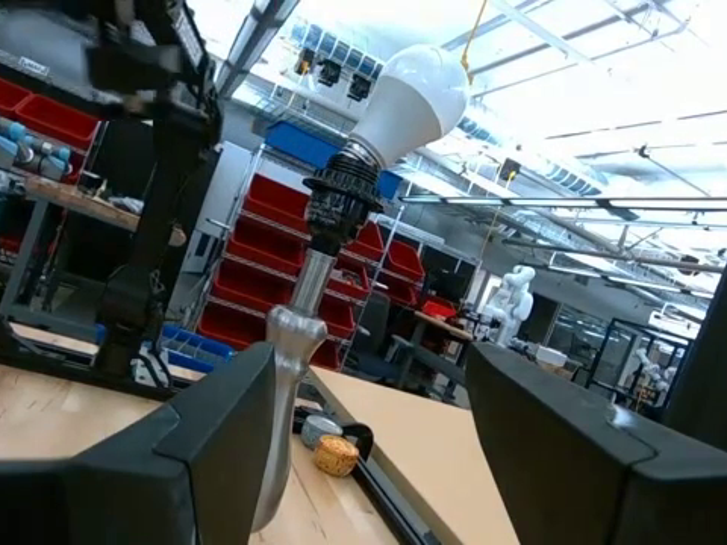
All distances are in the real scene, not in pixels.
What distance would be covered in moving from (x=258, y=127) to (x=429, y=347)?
269.4 centimetres

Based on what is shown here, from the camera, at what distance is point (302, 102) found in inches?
188.25

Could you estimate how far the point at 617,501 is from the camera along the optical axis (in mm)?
62

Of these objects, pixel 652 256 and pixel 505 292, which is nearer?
pixel 505 292

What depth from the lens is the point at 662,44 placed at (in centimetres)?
337.9

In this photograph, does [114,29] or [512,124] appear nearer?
[114,29]

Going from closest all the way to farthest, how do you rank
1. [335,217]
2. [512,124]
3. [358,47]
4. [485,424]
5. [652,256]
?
[485,424], [335,217], [358,47], [512,124], [652,256]

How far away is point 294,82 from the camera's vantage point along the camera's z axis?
4.635 meters

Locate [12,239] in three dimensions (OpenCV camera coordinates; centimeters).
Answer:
(-175.6, -16.4, 231.0)

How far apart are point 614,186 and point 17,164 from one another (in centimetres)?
503.5

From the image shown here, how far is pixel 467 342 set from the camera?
12.375 ft

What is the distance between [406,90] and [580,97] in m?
4.537

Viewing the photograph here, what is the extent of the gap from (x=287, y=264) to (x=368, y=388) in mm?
2350

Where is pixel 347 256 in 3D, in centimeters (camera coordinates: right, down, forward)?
(-12.9, -12.0, 372.7)

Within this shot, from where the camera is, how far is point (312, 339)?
0.301m

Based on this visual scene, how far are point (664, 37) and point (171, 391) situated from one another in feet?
12.274

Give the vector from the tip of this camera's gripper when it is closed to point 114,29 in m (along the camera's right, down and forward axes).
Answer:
(-0.172, -0.185, 0.211)

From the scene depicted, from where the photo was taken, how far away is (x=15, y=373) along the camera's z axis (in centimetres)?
60.3

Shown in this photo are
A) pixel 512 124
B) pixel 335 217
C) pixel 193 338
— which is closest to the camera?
pixel 335 217

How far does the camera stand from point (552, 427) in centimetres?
7.5

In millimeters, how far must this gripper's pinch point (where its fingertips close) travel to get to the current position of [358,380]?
1184

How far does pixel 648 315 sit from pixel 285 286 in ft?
15.775

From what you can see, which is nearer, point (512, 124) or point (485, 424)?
point (485, 424)

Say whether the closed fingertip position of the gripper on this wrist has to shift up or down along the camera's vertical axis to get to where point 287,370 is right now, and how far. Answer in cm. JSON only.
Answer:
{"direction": "down", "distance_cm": 4.0}

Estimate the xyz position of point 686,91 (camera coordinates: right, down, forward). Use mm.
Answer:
(2314, -1302, 3697)

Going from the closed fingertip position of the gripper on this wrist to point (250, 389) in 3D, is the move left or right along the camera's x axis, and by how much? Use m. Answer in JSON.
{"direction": "left", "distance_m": 0.021}

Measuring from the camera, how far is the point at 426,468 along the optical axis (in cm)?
82.2
